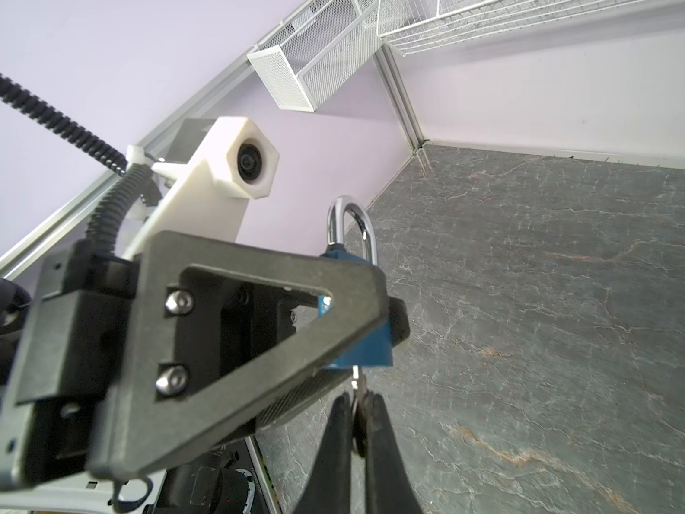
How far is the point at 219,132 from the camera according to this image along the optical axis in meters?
0.142

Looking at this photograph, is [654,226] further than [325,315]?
Yes

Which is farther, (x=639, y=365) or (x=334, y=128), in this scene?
(x=334, y=128)

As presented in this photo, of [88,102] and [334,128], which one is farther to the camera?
[334,128]

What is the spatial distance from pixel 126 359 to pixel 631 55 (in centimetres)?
61.2

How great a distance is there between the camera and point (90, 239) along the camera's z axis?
9.9 centimetres

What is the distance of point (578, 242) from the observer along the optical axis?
16.07 inches

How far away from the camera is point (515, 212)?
1.624 feet

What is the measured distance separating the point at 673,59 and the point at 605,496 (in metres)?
0.488

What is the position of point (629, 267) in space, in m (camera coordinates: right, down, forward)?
(0.368, 0.013, 0.356)

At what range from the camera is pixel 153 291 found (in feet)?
0.300

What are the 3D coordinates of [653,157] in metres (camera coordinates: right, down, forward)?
(0.477, -0.143, 0.419)

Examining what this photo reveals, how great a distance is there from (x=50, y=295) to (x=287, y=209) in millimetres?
597

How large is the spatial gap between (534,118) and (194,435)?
673mm

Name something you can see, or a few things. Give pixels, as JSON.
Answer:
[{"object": "blue padlock", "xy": [367, 347]}, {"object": "small metal key", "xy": [357, 384]}]

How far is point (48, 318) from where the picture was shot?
0.086 m

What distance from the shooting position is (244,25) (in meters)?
0.525

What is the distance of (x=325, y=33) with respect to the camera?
1.866 feet
